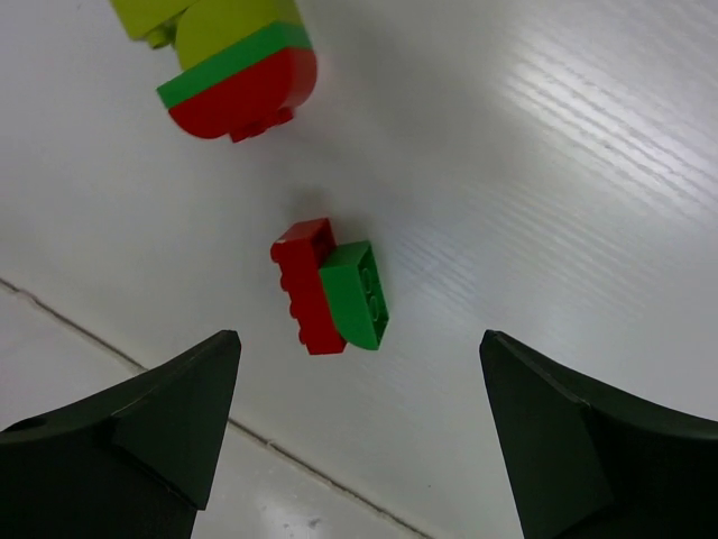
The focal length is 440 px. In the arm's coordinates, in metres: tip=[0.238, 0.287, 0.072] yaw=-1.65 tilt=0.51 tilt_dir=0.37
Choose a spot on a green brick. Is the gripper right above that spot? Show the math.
Green brick: at (350, 275)
Spot straight below the gripper: (400, 251)
Error right in the picture ≈ -0.018 m
Error up in the picture ≈ -0.002 m
Picture right, in the arm's axes = (cos(yaw), sin(yaw)) = (cos(-1.65), sin(-1.65)) = (-0.079, -0.997)
Picture up, in the arm's axes = (-sin(yaw), cos(yaw)) = (0.997, -0.079)
Move = error right × picture right + error up × picture up = -0.018 × (-0.079, -0.997) + (-0.002) × (0.997, -0.079) = (-0.001, 0.018) m
Goal = tip + move = (0.238, 0.287) + (-0.001, 0.018) = (0.237, 0.305) m
Distance to move = √((-0.001)² + 0.018²) = 0.018 m
Lined up (within 0.02 m)? 0.018 < 0.02, so yes
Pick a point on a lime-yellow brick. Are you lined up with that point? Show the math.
Lime-yellow brick: at (213, 25)
Spot straight below the gripper: (400, 251)
Error right in the picture ≈ -0.071 m
Error up in the picture ≈ 0.101 m
Picture right, in the arm's axes = (cos(yaw), sin(yaw)) = (cos(-1.65), sin(-1.65)) = (-0.079, -0.997)
Picture up, in the arm's axes = (-sin(yaw), cos(yaw)) = (0.997, -0.079)
Move = error right × picture right + error up × picture up = -0.071 × (-0.079, -0.997) + 0.101 × (0.997, -0.079) = (0.106, 0.063) m
Goal = tip + move = (0.238, 0.287) + (0.106, 0.063) = (0.344, 0.350) m
Distance to move = √(0.106² + 0.063²) = 0.123 m
Lined up (within 0.02 m)? 0.123 ≥ 0.02, so no
